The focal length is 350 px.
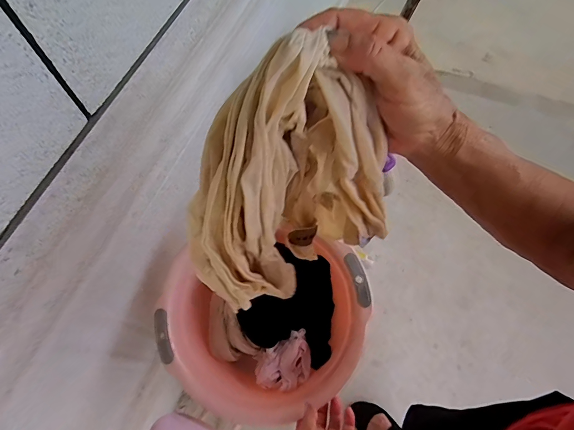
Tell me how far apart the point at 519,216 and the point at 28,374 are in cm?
55.6

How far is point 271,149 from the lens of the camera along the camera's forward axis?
0.742 ft

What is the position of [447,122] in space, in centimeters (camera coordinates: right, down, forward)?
(10.8, -6.2, 24.0)

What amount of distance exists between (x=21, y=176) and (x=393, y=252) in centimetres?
112.4

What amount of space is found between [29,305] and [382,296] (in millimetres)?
1046

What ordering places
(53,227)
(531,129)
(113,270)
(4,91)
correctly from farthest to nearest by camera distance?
(531,129), (113,270), (53,227), (4,91)

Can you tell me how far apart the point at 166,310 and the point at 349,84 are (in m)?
0.483

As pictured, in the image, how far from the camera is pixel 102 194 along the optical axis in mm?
426

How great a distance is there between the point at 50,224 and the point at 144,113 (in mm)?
177

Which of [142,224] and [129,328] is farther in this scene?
[129,328]

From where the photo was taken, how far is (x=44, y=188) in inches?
14.19

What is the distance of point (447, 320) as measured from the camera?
124.0 cm

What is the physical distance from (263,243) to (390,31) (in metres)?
0.165

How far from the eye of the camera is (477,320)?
1.282 metres

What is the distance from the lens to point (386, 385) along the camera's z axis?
3.641 feet

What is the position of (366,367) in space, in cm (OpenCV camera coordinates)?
(25.2, 48.4, 112.7)

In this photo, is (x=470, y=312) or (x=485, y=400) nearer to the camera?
(x=485, y=400)

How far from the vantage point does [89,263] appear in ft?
1.504

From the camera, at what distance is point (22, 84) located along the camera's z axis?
306mm

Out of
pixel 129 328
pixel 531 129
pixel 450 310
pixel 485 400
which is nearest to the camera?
pixel 129 328

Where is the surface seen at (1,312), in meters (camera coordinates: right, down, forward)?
(-0.279, 0.096, 0.344)

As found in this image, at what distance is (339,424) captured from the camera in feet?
1.686

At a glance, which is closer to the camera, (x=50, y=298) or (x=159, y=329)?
(x=50, y=298)
